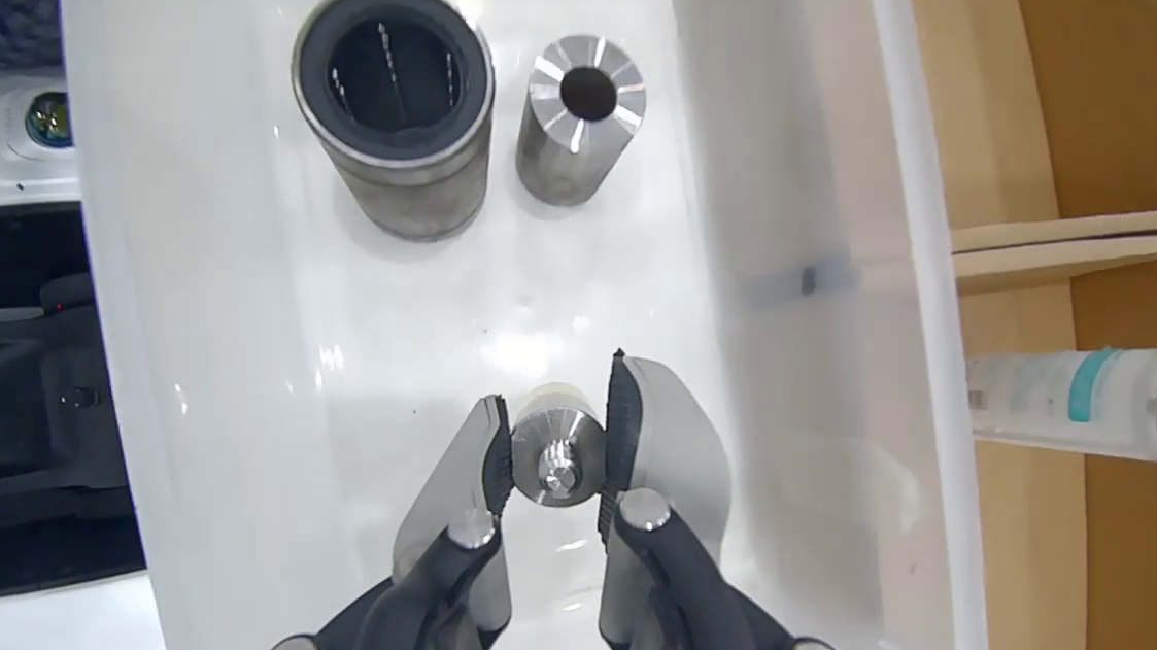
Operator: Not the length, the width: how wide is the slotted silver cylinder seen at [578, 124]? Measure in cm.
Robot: About 3.5 cm.
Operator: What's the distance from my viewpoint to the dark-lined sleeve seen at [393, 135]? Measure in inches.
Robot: About 5.0 in.
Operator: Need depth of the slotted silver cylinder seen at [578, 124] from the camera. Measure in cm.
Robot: About 15.3 cm.
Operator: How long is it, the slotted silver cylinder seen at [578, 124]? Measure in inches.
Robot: About 2.3 in.
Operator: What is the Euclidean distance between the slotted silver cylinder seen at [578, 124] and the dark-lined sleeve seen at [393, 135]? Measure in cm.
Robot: About 5.8 cm.
